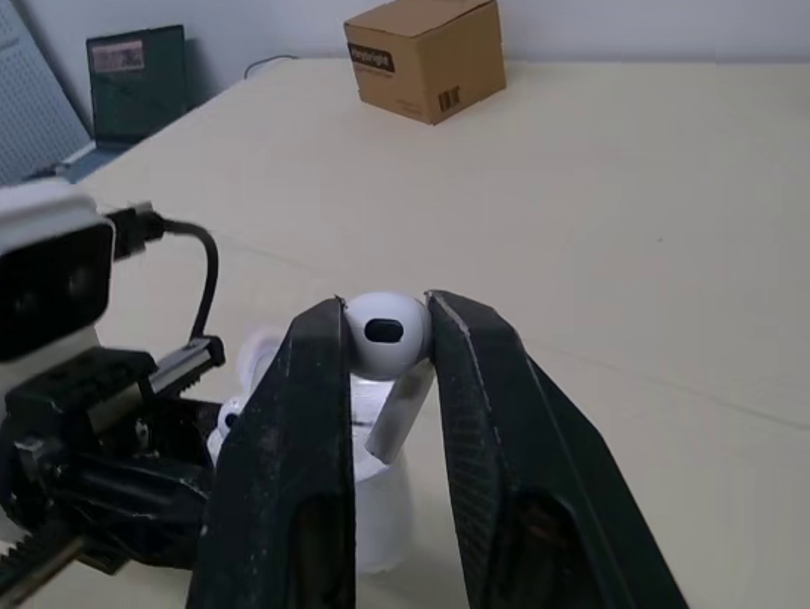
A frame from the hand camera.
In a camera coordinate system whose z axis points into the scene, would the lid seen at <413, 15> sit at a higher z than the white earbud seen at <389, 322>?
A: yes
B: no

A

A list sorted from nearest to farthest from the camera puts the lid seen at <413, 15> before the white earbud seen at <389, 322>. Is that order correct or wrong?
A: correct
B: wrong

B

